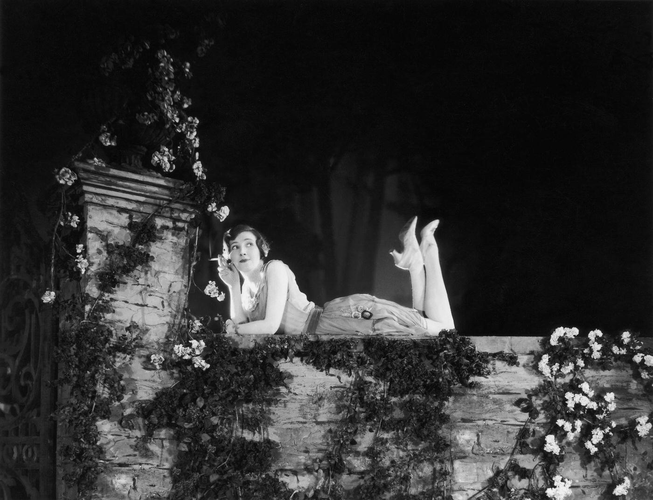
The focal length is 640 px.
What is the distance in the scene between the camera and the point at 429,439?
3.90 meters

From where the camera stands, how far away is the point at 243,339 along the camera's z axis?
3953 mm

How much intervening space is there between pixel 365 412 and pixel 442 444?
0.49 meters

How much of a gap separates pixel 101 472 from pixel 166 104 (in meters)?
2.22

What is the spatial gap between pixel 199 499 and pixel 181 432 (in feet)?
1.34

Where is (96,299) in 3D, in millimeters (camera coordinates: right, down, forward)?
(-1340, 288, 3746)

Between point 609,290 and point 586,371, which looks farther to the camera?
point 609,290

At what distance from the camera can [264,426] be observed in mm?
3863

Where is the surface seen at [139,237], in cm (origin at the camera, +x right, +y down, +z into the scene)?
(-113, -7, 388)

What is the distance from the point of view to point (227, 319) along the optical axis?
4.72 metres

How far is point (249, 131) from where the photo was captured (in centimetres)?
525

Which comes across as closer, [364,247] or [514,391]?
[514,391]

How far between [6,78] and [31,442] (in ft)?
8.68

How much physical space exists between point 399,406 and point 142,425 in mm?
1536

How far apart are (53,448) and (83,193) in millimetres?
1732

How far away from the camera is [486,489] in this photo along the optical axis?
3928 millimetres

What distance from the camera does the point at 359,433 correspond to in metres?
3.91

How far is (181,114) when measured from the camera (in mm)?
4133

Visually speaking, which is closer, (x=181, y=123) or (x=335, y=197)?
(x=181, y=123)

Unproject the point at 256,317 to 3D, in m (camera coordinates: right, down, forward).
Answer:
(-0.48, 0.47, 4.45)

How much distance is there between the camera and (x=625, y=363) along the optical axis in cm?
415
